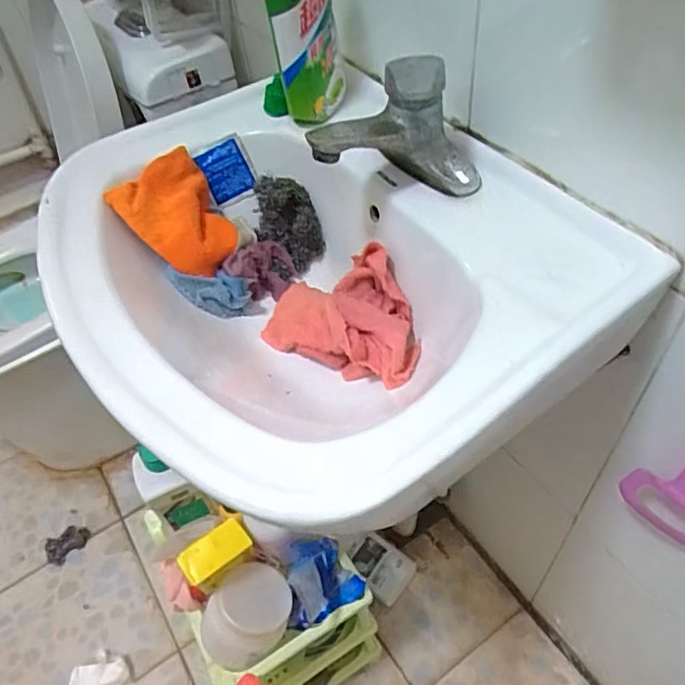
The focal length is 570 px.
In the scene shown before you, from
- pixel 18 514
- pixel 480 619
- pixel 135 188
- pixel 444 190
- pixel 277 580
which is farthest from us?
pixel 18 514

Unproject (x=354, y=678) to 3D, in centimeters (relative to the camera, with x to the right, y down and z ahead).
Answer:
(2.0, 56.4, 96.0)

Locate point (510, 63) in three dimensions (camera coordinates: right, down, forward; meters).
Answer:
(0.154, -0.255, 0.516)

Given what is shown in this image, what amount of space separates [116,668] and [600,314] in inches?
39.95

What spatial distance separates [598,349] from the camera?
0.44 metres

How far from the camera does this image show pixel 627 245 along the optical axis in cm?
43.2

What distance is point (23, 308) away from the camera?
1195 millimetres

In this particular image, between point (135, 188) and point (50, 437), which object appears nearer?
point (135, 188)

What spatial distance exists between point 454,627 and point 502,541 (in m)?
0.21

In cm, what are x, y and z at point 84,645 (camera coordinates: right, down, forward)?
(-46.3, 54.3, 103.2)

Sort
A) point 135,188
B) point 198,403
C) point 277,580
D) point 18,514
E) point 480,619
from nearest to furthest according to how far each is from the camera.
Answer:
1. point 198,403
2. point 135,188
3. point 277,580
4. point 480,619
5. point 18,514

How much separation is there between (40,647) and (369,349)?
0.94 meters

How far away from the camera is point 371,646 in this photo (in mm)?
929

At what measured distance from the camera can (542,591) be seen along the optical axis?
893mm

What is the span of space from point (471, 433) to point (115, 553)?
40.11 inches

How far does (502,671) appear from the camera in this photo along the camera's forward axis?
0.95m

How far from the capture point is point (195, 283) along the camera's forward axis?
1.862 feet

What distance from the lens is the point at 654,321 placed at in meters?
0.46

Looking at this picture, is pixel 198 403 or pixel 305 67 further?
pixel 305 67

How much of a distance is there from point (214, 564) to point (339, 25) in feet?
1.98

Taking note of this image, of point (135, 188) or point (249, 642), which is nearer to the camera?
point (135, 188)

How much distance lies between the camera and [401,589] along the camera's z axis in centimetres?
101.9

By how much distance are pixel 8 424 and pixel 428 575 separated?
0.90 metres
